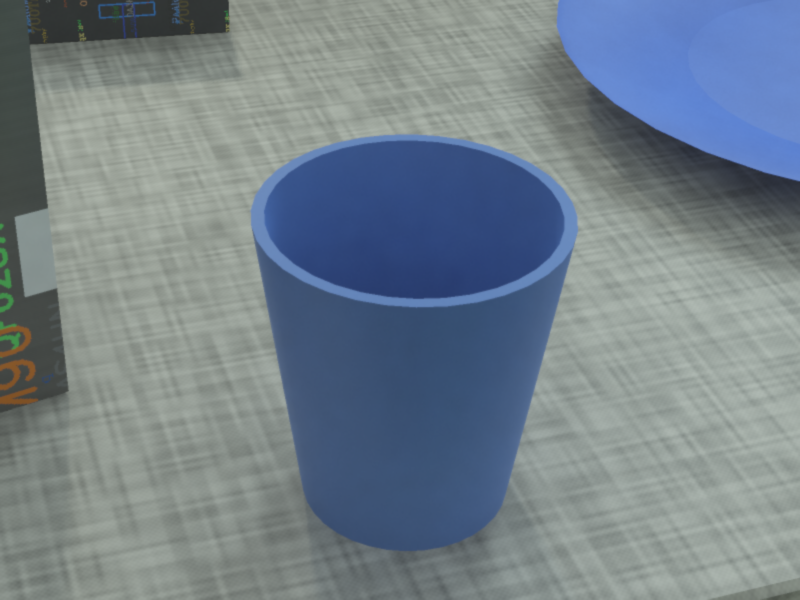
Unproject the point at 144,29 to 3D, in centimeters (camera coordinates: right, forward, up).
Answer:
(-9.6, 61.0, 10.2)

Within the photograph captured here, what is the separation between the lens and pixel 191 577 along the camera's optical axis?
14.87 inches

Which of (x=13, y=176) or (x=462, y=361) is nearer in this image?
(x=462, y=361)

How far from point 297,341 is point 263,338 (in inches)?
4.01

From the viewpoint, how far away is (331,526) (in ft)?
1.285

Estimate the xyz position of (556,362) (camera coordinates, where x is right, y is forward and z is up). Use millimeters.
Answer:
(43, 450, -17)

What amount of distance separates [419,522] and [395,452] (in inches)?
0.99

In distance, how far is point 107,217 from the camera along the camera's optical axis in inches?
19.94

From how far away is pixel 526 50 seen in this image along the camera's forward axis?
612mm

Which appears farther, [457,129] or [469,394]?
[457,129]

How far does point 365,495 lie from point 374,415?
1.09 inches

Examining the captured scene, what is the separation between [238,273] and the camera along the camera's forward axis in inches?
19.00

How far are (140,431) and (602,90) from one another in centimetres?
21.2

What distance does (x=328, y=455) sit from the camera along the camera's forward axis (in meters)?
0.373

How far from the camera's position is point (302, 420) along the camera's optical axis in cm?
37.5

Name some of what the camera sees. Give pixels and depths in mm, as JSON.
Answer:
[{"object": "cup", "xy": [407, 369], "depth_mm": 345}]

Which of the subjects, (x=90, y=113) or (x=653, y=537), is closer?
(x=653, y=537)

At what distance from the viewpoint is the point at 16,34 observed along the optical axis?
0.372 meters
